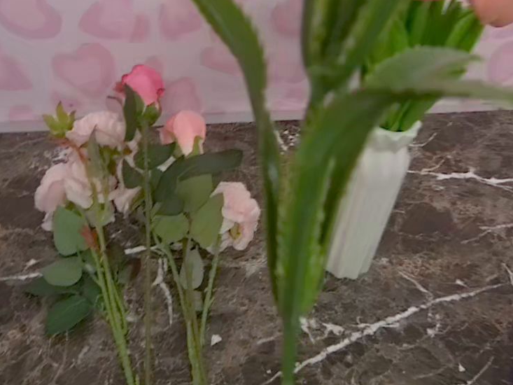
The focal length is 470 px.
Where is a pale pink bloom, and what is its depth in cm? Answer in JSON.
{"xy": [238, 204], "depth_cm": 48.6}
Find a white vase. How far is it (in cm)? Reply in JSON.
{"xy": [382, 164], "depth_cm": 38.4}
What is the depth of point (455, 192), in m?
0.599
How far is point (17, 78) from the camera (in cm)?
57.9
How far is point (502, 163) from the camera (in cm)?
64.7
